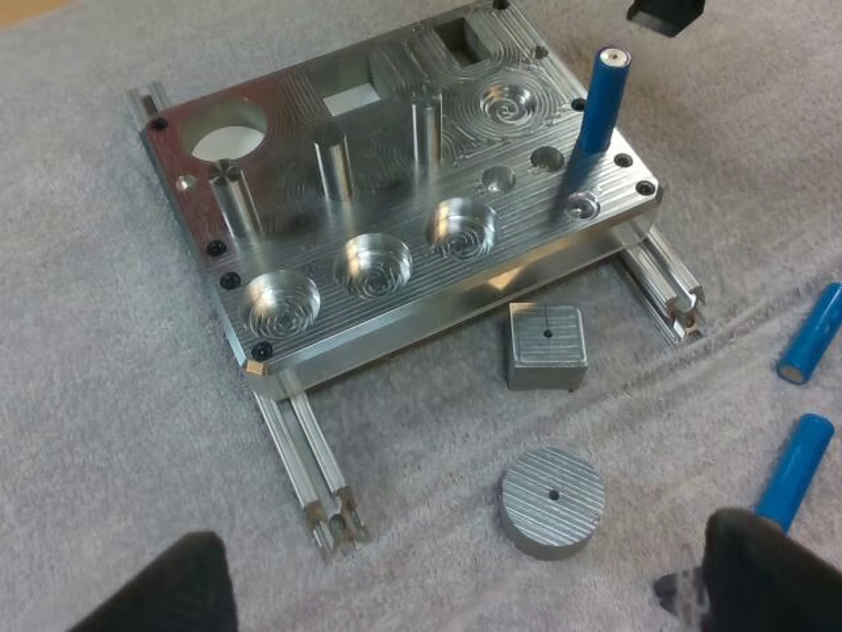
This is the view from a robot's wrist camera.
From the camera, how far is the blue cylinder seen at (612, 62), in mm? It's about 399 millimeters away.
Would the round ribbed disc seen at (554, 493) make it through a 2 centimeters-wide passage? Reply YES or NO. NO
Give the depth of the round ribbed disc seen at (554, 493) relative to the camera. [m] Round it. Roughly 0.39 meters from the viewpoint.
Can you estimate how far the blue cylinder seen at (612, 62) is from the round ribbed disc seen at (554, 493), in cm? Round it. Roughly 21 centimeters in a straight line.
